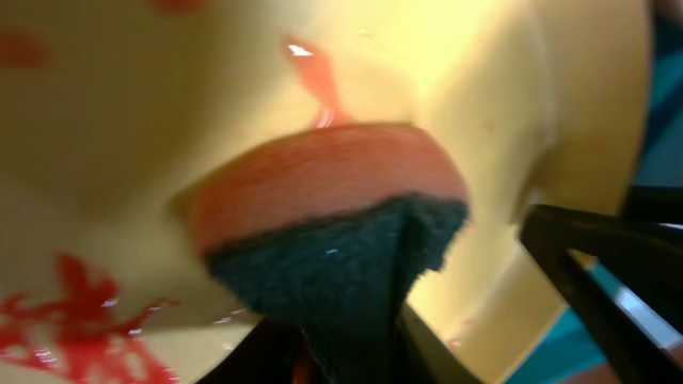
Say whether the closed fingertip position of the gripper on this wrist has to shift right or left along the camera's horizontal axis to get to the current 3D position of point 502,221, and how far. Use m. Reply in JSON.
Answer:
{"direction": "right", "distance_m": 0.054}

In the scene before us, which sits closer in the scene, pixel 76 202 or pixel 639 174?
pixel 76 202

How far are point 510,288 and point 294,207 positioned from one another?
0.100m

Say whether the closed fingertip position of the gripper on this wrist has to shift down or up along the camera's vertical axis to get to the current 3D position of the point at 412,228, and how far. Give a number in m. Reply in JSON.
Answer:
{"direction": "up", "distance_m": 0.027}

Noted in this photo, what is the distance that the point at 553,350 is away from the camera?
189 millimetres

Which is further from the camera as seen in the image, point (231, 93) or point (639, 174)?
point (639, 174)

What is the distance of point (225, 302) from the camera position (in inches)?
3.49

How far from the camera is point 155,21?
2.23 inches

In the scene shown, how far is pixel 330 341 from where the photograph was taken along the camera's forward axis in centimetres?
6.9

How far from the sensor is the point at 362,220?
6.4 centimetres

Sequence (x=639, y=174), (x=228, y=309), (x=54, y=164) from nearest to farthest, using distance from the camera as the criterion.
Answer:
1. (x=54, y=164)
2. (x=228, y=309)
3. (x=639, y=174)

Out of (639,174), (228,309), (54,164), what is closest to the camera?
(54,164)

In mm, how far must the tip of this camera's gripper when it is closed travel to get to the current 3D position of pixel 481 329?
69

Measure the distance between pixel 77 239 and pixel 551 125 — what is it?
119 millimetres

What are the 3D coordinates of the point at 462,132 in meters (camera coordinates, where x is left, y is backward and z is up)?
(-0.032, -0.091, 0.016)

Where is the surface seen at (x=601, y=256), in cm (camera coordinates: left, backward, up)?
(-7.0, -9.3, -1.7)

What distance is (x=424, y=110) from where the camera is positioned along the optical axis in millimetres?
83

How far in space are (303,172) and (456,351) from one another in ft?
0.357

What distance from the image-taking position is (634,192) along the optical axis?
104 millimetres

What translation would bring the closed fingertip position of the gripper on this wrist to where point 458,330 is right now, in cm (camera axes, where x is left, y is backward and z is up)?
(-4.6, -3.9, -2.0)

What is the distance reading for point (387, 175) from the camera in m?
0.070

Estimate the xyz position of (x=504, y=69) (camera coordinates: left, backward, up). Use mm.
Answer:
(-40, -86, 31)

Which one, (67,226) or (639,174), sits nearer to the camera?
(67,226)

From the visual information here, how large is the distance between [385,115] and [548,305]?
9.3 cm

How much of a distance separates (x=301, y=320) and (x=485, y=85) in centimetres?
7.0

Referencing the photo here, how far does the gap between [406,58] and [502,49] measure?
0.026 m

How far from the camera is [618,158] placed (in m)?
0.092
